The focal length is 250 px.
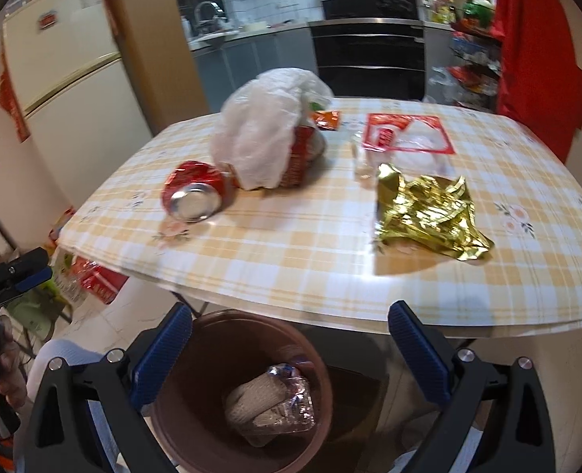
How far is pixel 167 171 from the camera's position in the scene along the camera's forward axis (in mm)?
464

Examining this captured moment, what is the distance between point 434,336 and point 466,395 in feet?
0.105

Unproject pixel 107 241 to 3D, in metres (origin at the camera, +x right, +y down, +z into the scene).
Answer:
(-0.323, 0.009, 0.343)

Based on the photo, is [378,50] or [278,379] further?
[378,50]

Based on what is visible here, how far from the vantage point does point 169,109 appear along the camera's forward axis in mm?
906

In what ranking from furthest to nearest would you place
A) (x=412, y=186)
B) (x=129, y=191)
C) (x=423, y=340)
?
(x=129, y=191), (x=412, y=186), (x=423, y=340)

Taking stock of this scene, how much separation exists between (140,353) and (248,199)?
27.9 cm

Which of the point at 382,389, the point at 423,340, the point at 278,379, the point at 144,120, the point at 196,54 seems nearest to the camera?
the point at 423,340

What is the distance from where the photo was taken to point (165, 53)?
0.763 meters

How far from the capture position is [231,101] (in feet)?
1.039

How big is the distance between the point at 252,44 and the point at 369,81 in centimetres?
97.7

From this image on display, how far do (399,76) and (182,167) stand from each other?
193.6cm

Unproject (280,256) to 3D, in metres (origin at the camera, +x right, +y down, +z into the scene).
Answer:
(-0.011, 0.020, 0.252)

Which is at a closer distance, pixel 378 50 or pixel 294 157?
pixel 294 157

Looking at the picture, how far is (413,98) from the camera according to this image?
1.590m

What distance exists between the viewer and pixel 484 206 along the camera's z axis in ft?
0.790

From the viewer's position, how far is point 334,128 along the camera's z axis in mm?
440

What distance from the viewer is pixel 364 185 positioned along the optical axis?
0.306m

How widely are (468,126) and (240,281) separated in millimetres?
546

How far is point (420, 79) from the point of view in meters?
1.434

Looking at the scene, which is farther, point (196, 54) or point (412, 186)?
point (196, 54)

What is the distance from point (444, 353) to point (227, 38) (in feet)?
5.587

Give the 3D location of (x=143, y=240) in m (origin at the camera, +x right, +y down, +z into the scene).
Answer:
(-0.220, 0.007, 0.318)
